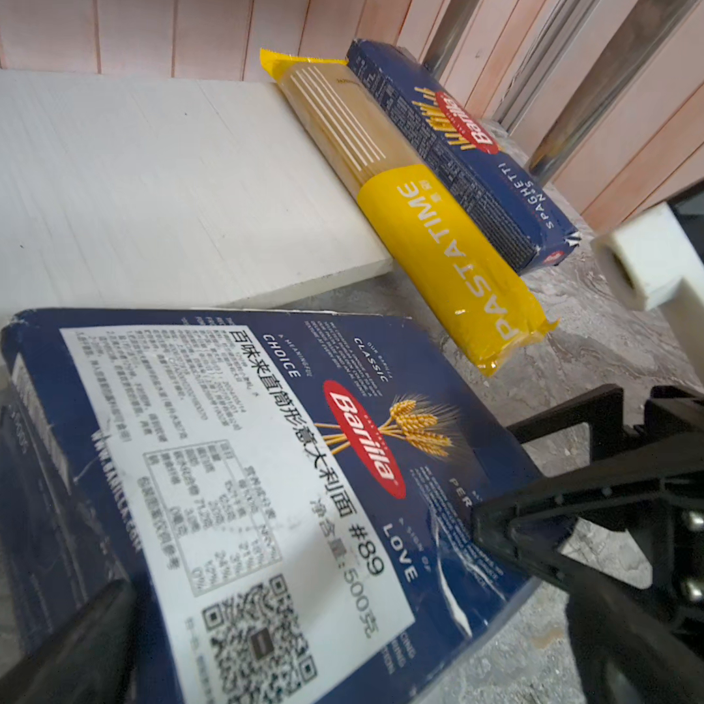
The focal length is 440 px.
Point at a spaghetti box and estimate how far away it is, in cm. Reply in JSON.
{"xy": [532, 234], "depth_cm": 34.4}
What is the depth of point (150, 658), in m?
0.084
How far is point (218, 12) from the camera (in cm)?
44.3
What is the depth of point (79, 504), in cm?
9.9
